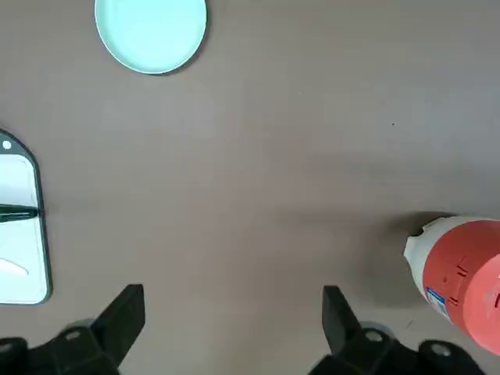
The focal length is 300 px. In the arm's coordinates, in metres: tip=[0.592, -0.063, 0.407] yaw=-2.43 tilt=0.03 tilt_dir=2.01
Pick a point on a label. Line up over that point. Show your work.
Label: pixel (436, 300)
Spot straight below the gripper: (252, 184)
Gap right in the picture ~ 0.283 m
Gap up in the picture ~ -0.163 m
Picture right, in the arm's axes = (cos(yaw), sin(yaw)) = (cos(-2.43), sin(-2.43)) = (-0.757, -0.653)
Picture up, in the arm's axes = (-sin(yaw), cos(yaw)) = (0.653, -0.757)
Move = gap right * picture right + gap up * picture up = 0.283 * (-0.757, -0.653) + (-0.163) * (0.653, -0.757) = (-0.321, -0.061) m
New position = tip + move = (0.592, -0.063) + (-0.321, -0.061) = (0.271, -0.124) m
Distance to move = sqrt((-0.321)**2 + (-0.061)**2) = 0.327 m
Lined up already (within 0.02 m)? 0.327 >= 0.02, so no
